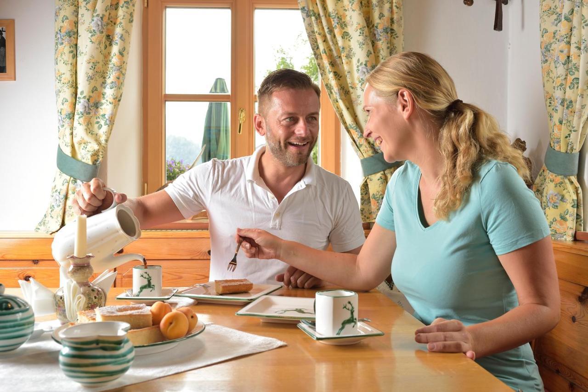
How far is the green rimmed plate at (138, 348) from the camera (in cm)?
95.1
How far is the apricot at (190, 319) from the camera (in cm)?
103.8
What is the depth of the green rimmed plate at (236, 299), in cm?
143.4
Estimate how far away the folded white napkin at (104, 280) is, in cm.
126.2
